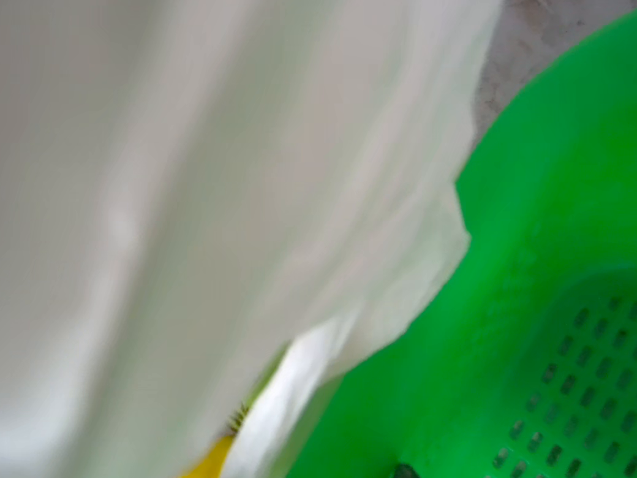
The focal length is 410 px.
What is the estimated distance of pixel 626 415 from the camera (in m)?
0.16

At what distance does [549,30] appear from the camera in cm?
20.4

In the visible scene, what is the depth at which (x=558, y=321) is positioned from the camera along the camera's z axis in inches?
6.76

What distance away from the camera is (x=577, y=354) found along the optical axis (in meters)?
0.17

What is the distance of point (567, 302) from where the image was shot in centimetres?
17.3

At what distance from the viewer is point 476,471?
6.33 inches

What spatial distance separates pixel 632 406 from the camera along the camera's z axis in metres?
0.16

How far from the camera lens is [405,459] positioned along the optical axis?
0.447 ft
